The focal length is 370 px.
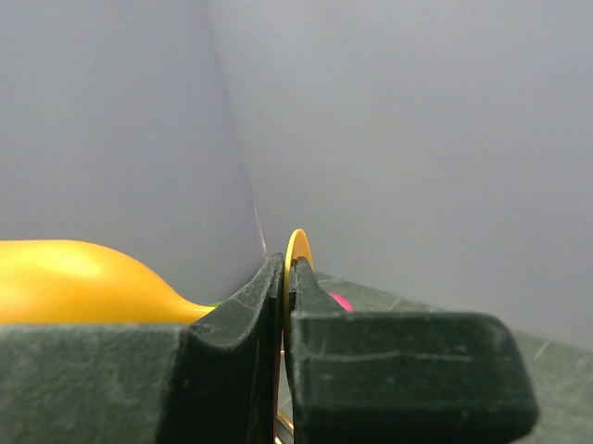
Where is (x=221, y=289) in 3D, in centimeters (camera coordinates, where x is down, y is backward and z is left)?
(17.2, -88.5, 19.8)

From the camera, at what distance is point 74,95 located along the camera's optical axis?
0.545 meters

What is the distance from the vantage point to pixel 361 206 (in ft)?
2.470

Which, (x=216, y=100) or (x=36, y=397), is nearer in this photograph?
(x=36, y=397)

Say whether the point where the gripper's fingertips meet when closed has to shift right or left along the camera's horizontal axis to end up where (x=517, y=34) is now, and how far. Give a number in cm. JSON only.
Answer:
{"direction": "right", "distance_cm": 28.3}

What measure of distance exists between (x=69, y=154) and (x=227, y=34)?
1.238ft

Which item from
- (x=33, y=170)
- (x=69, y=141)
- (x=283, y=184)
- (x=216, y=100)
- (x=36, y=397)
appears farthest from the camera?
(x=283, y=184)

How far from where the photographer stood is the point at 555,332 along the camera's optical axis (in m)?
0.652

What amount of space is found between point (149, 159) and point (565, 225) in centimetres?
70.4

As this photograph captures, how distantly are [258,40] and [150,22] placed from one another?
19.0 centimetres

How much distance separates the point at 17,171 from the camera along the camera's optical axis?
50.2cm

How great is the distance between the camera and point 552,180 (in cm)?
53.3

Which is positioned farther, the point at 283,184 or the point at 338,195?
the point at 283,184

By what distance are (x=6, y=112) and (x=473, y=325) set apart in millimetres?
627

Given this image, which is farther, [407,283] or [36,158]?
[407,283]

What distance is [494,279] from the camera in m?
0.668

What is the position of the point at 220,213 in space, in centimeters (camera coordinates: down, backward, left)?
(-1.4, -83.7, 19.1)

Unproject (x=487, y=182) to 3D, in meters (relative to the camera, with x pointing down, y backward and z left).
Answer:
(-0.060, -0.587, -0.299)

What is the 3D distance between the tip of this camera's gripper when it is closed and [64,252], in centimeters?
10.5

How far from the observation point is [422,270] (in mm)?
747

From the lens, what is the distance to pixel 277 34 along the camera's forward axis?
664 millimetres

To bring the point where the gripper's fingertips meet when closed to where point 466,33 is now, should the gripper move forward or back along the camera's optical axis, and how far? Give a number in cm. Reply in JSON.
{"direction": "forward", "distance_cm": 35.2}

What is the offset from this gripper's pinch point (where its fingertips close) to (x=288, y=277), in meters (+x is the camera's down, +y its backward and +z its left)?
(0.002, 0.032, 0.002)

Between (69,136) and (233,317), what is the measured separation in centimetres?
59.5

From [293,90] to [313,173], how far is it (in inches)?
6.89

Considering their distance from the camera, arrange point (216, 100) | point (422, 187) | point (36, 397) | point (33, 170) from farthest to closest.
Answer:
1. point (216, 100)
2. point (422, 187)
3. point (33, 170)
4. point (36, 397)

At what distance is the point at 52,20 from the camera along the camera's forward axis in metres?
0.507
